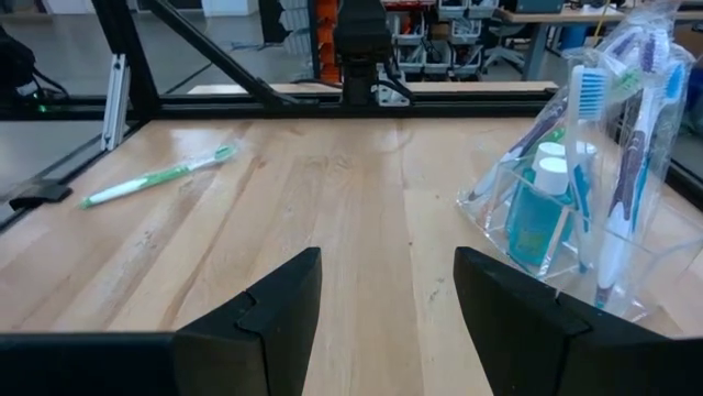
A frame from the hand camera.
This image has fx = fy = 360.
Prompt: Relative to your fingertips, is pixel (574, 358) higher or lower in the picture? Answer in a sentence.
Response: Pixel (574, 358) is lower in the picture.

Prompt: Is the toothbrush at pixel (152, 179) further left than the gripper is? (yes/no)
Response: Yes.

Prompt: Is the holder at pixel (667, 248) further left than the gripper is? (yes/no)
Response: No.

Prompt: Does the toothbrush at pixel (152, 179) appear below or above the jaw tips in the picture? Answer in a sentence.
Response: The toothbrush at pixel (152, 179) appears above the jaw tips in the picture.

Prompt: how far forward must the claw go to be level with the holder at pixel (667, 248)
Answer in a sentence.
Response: Looking down the gripper's axis, the fingertips are behind the holder at pixel (667, 248) by 18.8 cm.

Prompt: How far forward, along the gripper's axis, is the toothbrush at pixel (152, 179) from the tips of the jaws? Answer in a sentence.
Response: Only counting the approach direction, the toothbrush at pixel (152, 179) is forward of the fingertip plane by 32.0 cm.

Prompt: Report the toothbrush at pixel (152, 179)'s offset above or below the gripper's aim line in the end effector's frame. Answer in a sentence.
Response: The TCP, moving up or down in the gripper frame to center on the toothbrush at pixel (152, 179), needs to go 7.5 cm down.

